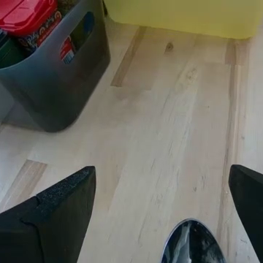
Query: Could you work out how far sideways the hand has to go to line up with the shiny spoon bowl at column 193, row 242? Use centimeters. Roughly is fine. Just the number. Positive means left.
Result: -2
